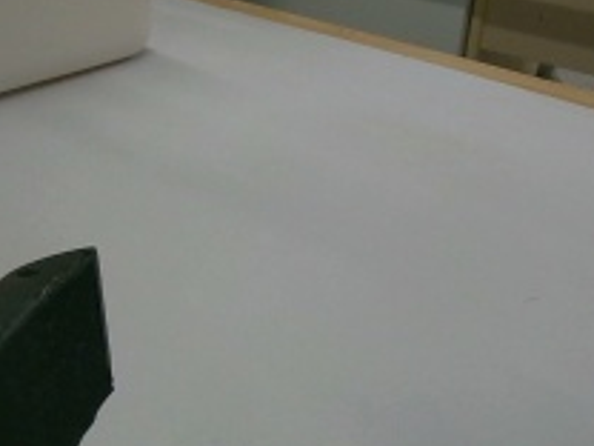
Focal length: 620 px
**Could you estimate how far point 309,78 is from the camera, in inches?**
approx. 17 inches

**What distance separates point 221,195 from the camera, in inches?**
approx. 12 inches

**How much distance lies between point 309,78 and point 398,227, point to point, in inches?**
approx. 8 inches

**For point 466,224 and point 441,310, whose distance to the camera is larger?**
point 466,224

**Seen from the camera, which is farther off, point 398,227 or point 535,324?**
point 398,227

